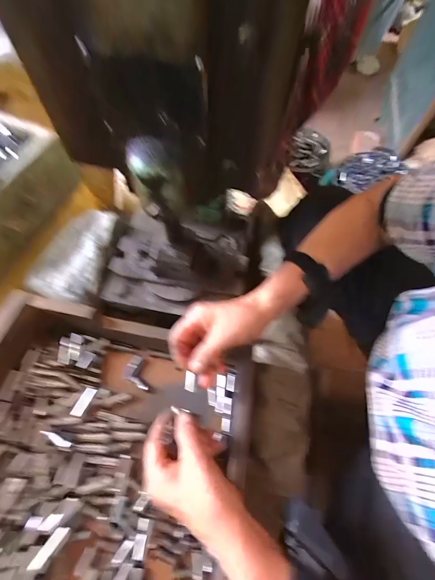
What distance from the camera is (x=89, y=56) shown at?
185mm

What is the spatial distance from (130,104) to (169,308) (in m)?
0.27

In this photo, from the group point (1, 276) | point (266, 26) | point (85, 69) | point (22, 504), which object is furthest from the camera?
point (1, 276)

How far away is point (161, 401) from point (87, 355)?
127mm

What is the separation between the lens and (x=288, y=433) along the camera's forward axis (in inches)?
14.65

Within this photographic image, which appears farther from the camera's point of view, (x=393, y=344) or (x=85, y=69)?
(x=393, y=344)

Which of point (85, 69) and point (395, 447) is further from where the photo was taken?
point (395, 447)

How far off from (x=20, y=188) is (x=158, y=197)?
14.00 inches

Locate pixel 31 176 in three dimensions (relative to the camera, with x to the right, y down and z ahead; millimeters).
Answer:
(-328, -200, 464)

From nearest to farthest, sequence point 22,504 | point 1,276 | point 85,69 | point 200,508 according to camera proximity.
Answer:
point 85,69
point 200,508
point 22,504
point 1,276

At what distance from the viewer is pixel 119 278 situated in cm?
42.4

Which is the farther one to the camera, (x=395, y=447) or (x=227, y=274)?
(x=227, y=274)

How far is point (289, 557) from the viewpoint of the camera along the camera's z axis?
235 millimetres

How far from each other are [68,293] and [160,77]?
33.6 centimetres

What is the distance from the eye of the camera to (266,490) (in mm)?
332

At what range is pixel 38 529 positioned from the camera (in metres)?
0.28

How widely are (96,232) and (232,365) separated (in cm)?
31.9

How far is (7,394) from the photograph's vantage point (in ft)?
1.12

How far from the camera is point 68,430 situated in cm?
33.5

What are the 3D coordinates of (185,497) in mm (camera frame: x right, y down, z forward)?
(-28, 185, 234)

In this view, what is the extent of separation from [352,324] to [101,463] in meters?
0.46

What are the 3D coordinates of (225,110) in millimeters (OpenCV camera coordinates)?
(9, -194, 284)

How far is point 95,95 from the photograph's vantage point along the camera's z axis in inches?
8.20
